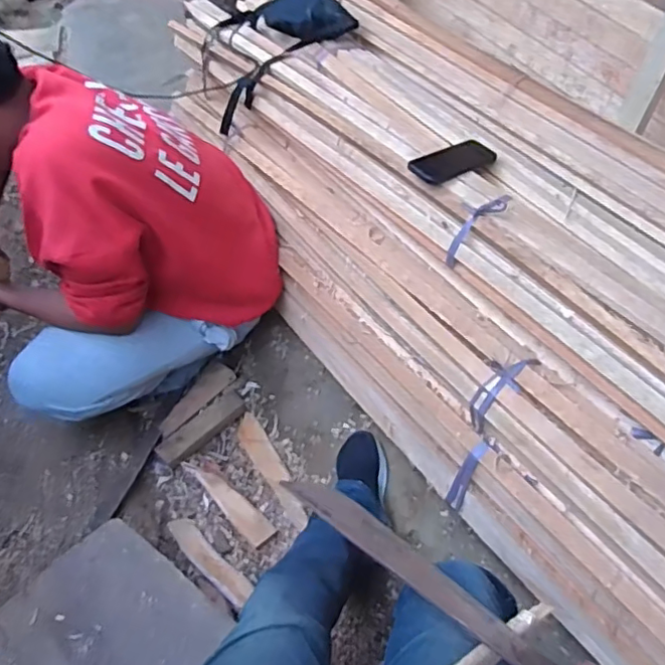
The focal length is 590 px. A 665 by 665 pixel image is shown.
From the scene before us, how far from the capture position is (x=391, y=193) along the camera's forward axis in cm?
118.9

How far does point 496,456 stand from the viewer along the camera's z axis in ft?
3.080

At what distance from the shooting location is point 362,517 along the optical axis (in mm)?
580

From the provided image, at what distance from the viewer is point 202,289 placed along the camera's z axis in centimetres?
123.0

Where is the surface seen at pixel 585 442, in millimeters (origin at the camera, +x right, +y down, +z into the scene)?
(372, 163, 841)

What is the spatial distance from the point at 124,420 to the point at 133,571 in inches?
18.04

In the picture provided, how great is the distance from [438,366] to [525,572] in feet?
1.241

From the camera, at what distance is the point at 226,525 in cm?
123.1

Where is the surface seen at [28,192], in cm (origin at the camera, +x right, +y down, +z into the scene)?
(-48.6, -21.9, 98.4)

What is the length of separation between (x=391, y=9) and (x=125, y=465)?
1.231 m

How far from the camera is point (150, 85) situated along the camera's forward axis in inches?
94.31

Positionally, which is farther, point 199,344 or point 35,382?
point 199,344

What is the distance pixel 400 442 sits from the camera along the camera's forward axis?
1.106 metres

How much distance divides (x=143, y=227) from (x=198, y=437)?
51.9cm

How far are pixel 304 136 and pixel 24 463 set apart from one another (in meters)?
0.963

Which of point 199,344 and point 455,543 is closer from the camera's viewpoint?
point 455,543

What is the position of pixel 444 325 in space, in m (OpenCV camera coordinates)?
(0.200, -0.009, 1.051)

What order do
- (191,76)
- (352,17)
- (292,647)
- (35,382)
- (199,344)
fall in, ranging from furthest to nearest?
(191,76) → (352,17) → (199,344) → (35,382) → (292,647)

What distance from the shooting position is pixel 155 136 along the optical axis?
3.654 feet

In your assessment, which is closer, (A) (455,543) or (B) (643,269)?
(B) (643,269)

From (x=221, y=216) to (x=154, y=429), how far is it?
1.702 feet

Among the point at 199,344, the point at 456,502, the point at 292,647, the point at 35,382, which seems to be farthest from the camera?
the point at 199,344

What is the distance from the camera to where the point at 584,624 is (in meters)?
0.820
